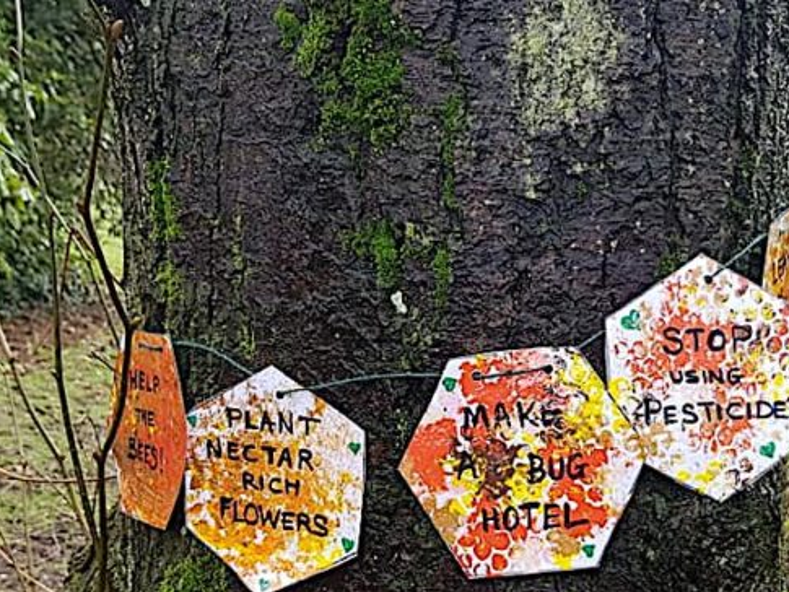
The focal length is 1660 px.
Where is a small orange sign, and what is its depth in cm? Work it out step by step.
Position in the image: (150, 431)
Endpoints: (150, 334), (153, 526)
Size in pixels = √((153 − 150)² + (526 − 334)²) = 192 px
Real size ≈ 17.0 cm
Distance = focal length × real size / size in pixels = 1660 × 17.0 / 192 = 147.0 cm
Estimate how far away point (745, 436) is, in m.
1.394
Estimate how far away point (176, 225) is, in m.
1.406
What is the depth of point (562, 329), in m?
1.336
